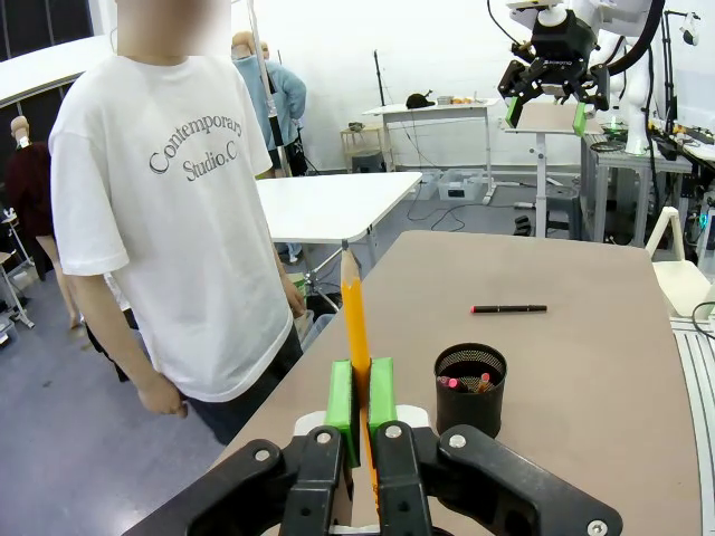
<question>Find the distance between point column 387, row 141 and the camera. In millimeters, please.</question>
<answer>4033</answer>
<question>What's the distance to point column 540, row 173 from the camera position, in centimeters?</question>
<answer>223.1</answer>
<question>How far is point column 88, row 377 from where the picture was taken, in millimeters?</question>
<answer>2189</answer>
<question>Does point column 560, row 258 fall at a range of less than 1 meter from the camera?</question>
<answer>yes</answer>
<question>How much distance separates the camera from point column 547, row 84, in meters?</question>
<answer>0.445</answer>
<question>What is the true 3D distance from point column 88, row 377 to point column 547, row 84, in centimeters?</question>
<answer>282.1</answer>
